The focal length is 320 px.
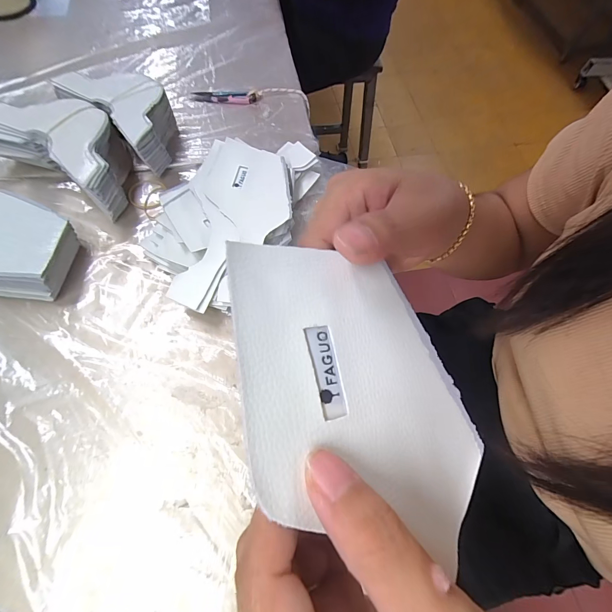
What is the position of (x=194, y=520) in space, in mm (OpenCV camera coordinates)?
(-98, 190, 287)

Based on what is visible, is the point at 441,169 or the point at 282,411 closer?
the point at 282,411

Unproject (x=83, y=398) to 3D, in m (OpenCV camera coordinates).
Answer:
(-0.220, 0.092, 0.321)

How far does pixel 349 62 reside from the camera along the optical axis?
2.791ft

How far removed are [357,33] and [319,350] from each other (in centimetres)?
95.7

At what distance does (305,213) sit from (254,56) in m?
0.35

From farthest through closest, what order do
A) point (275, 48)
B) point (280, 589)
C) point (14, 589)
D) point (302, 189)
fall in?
point (275, 48)
point (302, 189)
point (14, 589)
point (280, 589)

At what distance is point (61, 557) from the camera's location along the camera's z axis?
27.0 cm

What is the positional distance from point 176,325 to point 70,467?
0.16m

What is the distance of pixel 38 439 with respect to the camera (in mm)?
304

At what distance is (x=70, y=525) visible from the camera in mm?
279

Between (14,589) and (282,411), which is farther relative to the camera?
(14,589)

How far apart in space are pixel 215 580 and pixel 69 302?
0.31m

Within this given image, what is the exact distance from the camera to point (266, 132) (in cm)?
47.5

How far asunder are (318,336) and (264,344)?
0.03 metres

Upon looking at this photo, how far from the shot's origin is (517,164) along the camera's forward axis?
4.999ft

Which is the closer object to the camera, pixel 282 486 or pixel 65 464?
pixel 282 486

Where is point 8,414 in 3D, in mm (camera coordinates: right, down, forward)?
(-284, 103, 309)

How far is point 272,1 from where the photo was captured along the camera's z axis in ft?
2.04

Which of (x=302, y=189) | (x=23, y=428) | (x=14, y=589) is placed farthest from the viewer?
(x=302, y=189)

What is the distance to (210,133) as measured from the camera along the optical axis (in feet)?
1.55

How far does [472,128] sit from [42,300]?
1.89 m

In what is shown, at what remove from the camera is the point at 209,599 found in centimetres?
26.3
